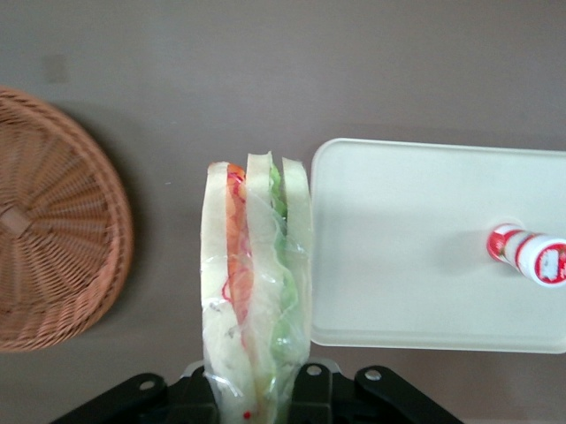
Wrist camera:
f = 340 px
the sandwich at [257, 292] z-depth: 5 in.
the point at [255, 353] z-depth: 4 in.
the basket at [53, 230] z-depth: 16 in.
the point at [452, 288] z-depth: 17 in.
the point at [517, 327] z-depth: 18 in.
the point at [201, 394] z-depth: 4 in.
